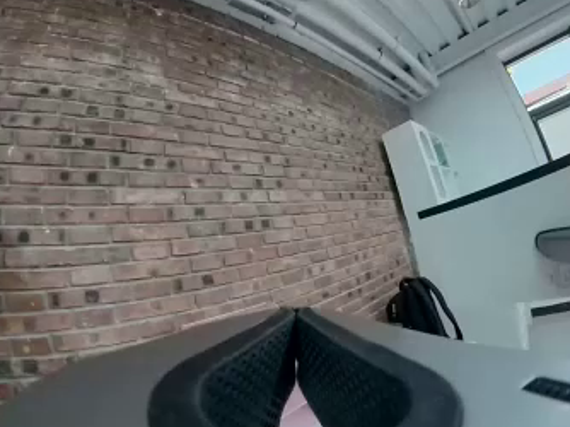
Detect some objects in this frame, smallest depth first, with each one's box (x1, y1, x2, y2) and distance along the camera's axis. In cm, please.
black backpack: [386, 277, 462, 340], 114.3 cm
white cabinet: [382, 121, 461, 222], 166.3 cm

